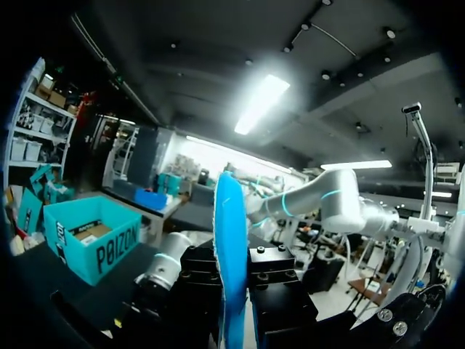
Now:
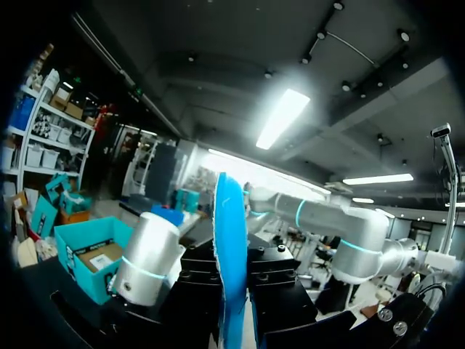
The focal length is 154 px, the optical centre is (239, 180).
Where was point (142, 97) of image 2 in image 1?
[123, 84]
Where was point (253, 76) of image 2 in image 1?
[234, 63]
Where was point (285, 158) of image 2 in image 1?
[263, 143]
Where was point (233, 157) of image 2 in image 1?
[211, 143]
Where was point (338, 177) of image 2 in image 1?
[316, 162]
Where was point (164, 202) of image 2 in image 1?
[147, 186]
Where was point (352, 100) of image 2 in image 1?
[330, 88]
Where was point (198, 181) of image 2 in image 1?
[177, 168]
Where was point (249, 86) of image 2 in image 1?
[229, 73]
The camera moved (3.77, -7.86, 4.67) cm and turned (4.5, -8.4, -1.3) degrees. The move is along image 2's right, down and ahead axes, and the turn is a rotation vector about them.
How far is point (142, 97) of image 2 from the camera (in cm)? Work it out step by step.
Match in image 1: (123, 84)
Lens distortion: too large to triangulate
Depth by eye ≈ 300.3 cm
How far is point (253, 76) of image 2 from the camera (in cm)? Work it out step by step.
Match in image 1: (234, 63)
Lens distortion: too large to triangulate
Depth by eye ≈ 238.3 cm
